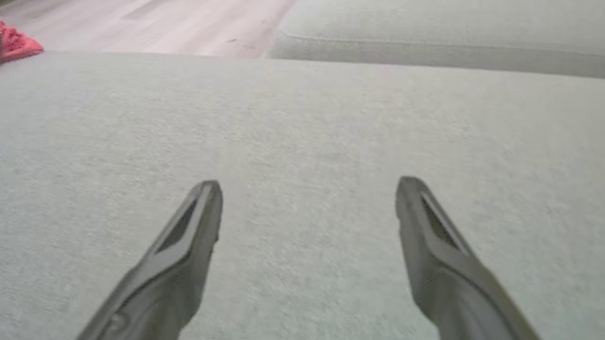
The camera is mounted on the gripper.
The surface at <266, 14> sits 66.3in from the camera.
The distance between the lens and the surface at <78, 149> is 12.3in.
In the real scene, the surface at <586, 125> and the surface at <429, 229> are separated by 10.9in, point to point.
